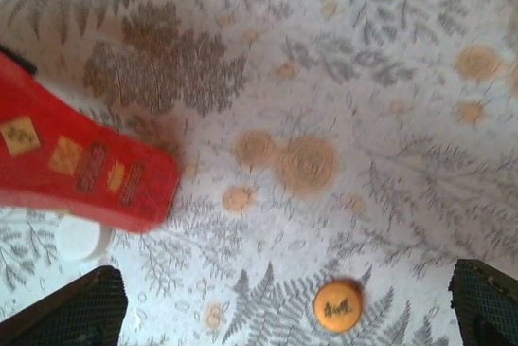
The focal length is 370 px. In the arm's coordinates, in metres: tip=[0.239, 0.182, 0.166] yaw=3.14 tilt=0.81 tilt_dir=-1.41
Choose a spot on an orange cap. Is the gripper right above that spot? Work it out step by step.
Orange cap: at (337, 305)
Spot straight below the gripper: (329, 281)
Error right in the picture ≈ 0.004 m
Error up in the picture ≈ -0.015 m
Picture right, in the arm's axes = (cos(yaw), sin(yaw)) = (cos(3.14), sin(3.14)) = (-1.000, 0.002)
Picture up, in the arm's axes = (-sin(yaw), cos(yaw)) = (-0.002, -1.000)
Move = error right * picture right + error up * picture up = 0.004 * (-1.000, 0.002) + (-0.015) * (-0.002, -1.000) = (-0.004, 0.015) m
Target = tip + move = (0.239, 0.182) + (-0.004, 0.015) = (0.235, 0.197) m
Length of the move = sqrt((-0.004)^2 + 0.015^2) = 0.016 m
Lined up (within 0.02 m)? 0.016 < 0.02, so yes
